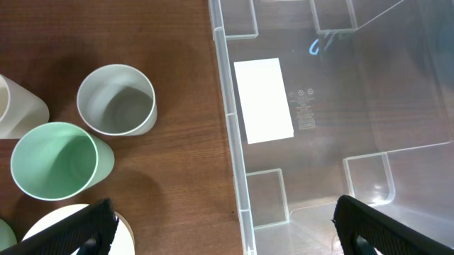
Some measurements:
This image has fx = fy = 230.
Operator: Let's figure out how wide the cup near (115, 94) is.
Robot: roughly 9.5 centimetres
